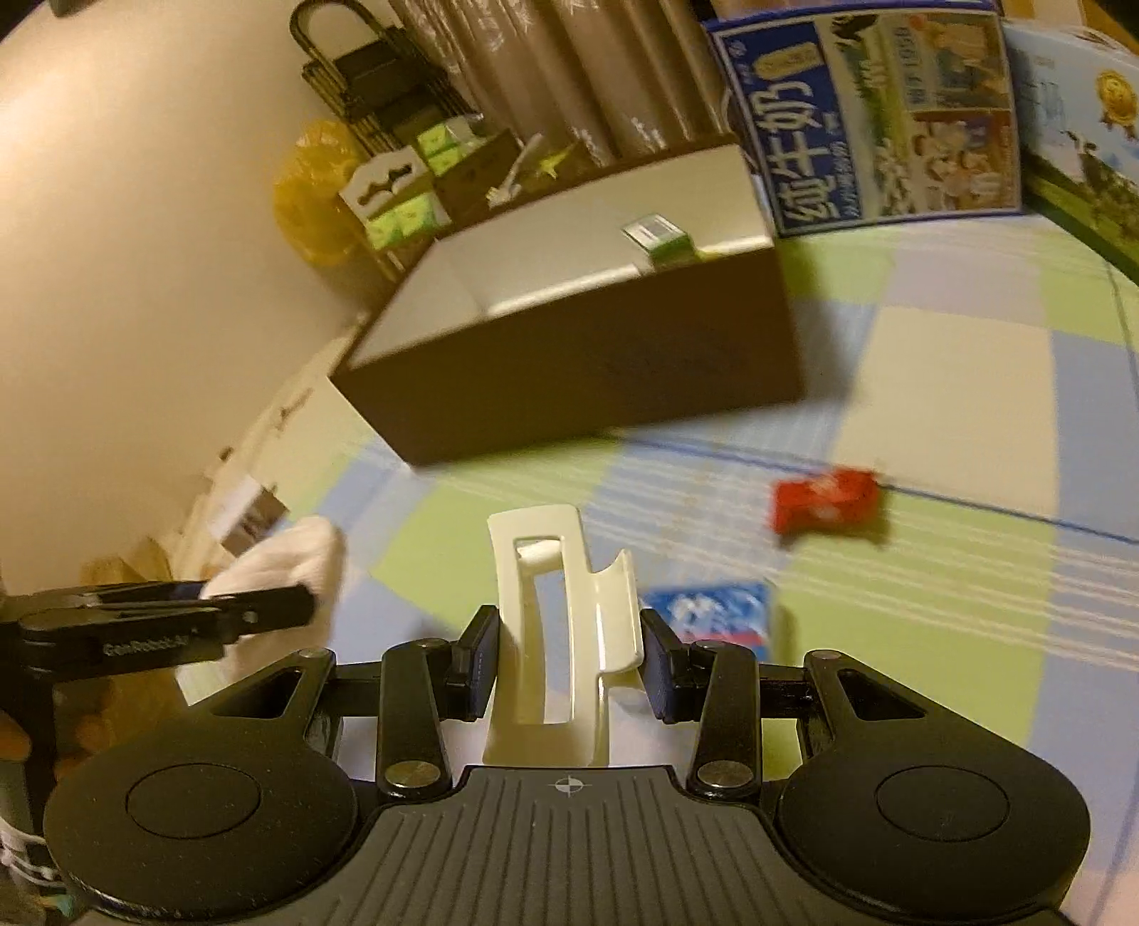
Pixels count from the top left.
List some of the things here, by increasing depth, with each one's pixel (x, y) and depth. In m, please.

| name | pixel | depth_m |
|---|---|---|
| blue snack packet | [739, 614] | 0.230 |
| white cloth | [310, 553] | 0.230 |
| red candy wrapper | [841, 497] | 0.247 |
| green small box | [665, 243] | 0.296 |
| brown cardboard box | [534, 320] | 0.315 |
| green small box | [418, 214] | 1.144 |
| brown cardboard box | [462, 191] | 1.181 |
| green small box | [384, 230] | 1.220 |
| beige curtain | [619, 77] | 1.295 |
| green small box | [440, 137] | 1.300 |
| yellow plastic bag | [309, 211] | 1.350 |
| green small box | [444, 161] | 1.359 |

